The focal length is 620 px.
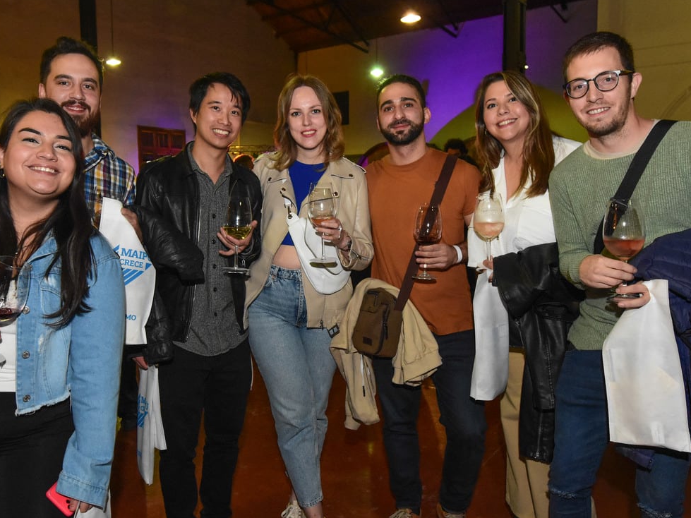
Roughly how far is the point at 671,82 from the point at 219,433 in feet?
26.6

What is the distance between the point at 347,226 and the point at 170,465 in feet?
4.16

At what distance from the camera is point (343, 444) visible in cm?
417

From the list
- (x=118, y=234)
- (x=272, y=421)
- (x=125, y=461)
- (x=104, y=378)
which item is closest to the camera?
(x=104, y=378)

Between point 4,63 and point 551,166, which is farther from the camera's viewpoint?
point 4,63

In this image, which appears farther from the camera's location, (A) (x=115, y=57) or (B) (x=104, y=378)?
(A) (x=115, y=57)

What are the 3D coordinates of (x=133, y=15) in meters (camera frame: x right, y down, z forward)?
(-4.70, -5.39, 13.60)

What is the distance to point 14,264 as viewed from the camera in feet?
5.23

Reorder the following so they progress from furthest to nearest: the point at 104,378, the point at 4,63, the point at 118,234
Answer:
1. the point at 4,63
2. the point at 118,234
3. the point at 104,378

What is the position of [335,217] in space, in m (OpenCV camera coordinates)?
(-0.04, -0.16, 2.37)

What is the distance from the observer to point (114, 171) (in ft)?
8.28

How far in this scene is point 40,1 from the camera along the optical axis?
11881mm

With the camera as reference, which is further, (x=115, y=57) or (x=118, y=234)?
(x=115, y=57)

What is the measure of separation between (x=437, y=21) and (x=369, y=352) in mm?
13830

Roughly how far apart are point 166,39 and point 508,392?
1381 centimetres

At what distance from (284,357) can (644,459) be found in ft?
4.47

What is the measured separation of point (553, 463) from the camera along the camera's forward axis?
222cm

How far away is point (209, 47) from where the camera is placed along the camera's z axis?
15322 mm

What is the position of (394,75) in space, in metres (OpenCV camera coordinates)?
(0.22, -0.82, 2.79)

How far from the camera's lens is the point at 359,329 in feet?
8.49

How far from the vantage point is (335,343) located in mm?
2658

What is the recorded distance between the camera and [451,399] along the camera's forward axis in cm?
274

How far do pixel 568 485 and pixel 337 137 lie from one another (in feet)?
5.61
